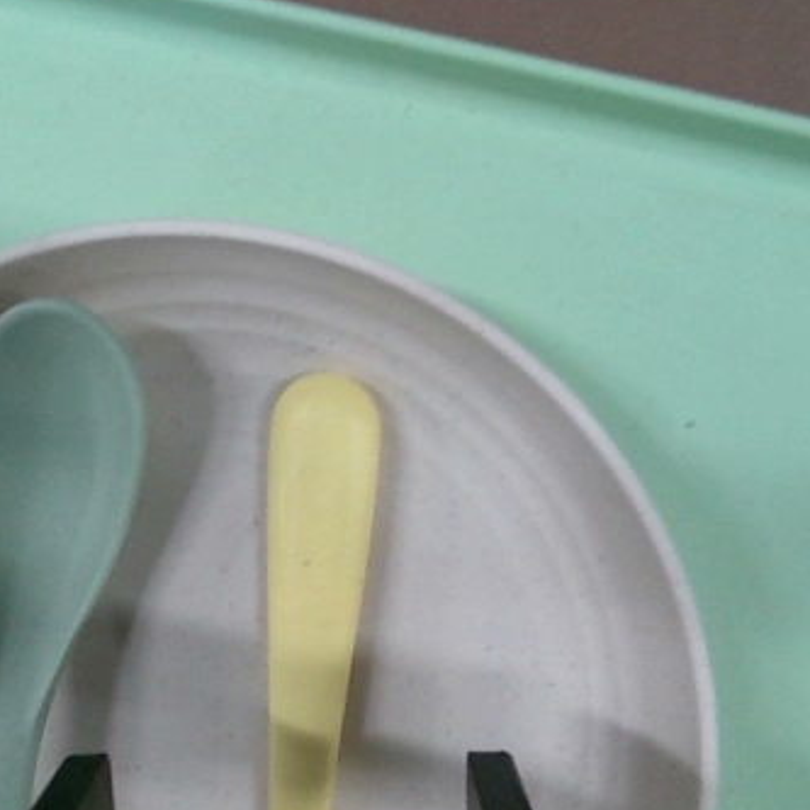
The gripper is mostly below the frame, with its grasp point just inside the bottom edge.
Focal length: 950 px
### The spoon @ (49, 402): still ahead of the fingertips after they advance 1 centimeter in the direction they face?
Yep.

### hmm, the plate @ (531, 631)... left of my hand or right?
right

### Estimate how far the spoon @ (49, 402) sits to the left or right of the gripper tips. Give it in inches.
left by 1.9

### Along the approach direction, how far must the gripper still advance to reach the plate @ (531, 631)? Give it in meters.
0.030

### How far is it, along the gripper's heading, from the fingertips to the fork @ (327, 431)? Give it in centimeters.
2.8

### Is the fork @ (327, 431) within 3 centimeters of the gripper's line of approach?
Nope.

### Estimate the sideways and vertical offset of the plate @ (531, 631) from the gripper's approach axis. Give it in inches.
right by 1.9, then up by 0.8

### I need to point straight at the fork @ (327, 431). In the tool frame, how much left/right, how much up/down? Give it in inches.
right by 0.2, then up by 2.4

